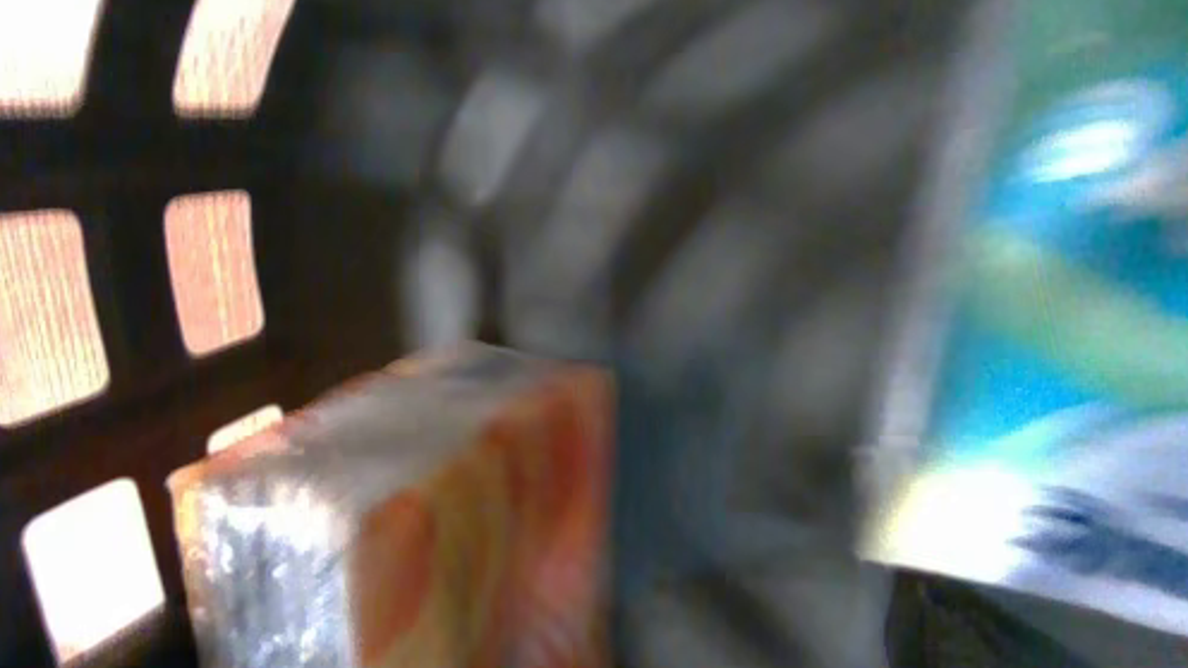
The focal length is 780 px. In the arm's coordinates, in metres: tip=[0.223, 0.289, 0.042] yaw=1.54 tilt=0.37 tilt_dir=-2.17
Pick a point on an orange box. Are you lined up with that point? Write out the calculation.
Orange box: pixel (405, 571)
Going straight down, the gripper lands at: (606, 540)
Offset right in the image: about -0.007 m
Offset up in the image: about 0.020 m, after correcting for the viewing angle (in raw pixels, the point is below the landing spot)
Image right, in the arm's axes = (cos(yaw), sin(yaw)) = (cos(1.54), sin(1.54)) = (0.031, 1.000)
Image up, in the arm's axes = (-sin(yaw), cos(yaw)) = (-1.000, 0.031)
Move = offset right * image right + offset up * image up = -0.007 * (0.031, 1.000) + 0.020 * (-1.000, 0.031) = (-0.020, -0.006) m
Goal = tip + move = (0.223, 0.289) + (-0.020, -0.006) = (0.203, 0.283) m
Distance to move = sqrt((-0.020)^2 + (-0.006)^2) = 0.021 m
Lined up (within 0.02 m)? 0.021 >= 0.02, so no
